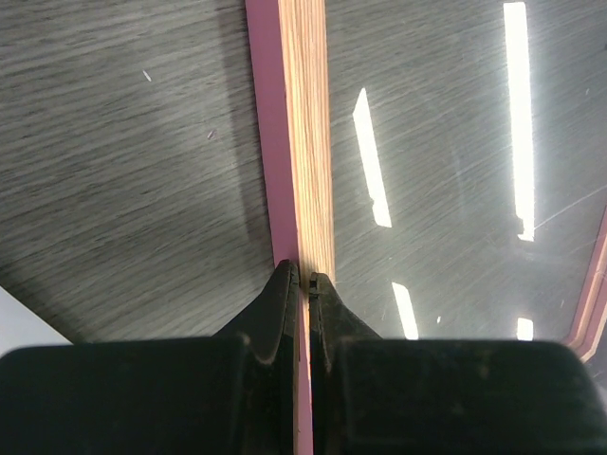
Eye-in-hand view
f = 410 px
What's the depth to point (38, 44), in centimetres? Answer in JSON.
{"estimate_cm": 10.1}
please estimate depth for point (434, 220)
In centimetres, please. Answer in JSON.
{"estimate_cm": 21.2}
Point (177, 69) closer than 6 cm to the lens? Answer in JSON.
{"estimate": false}
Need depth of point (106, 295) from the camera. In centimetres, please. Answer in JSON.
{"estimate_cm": 13.2}
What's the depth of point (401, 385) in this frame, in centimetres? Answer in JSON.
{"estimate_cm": 3.2}
